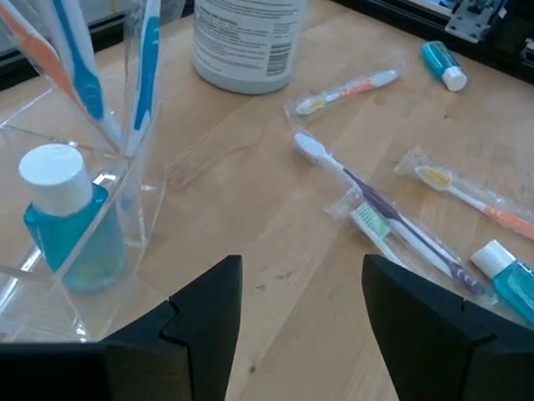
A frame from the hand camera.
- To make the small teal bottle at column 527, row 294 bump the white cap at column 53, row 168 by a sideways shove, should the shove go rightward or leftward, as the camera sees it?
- leftward
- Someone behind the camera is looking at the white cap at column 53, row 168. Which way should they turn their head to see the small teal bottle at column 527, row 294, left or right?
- right
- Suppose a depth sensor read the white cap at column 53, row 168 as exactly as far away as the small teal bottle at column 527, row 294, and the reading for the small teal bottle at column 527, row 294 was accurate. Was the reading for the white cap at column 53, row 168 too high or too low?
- too high
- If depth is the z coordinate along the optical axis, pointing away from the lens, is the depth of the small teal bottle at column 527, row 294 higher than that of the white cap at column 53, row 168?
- yes
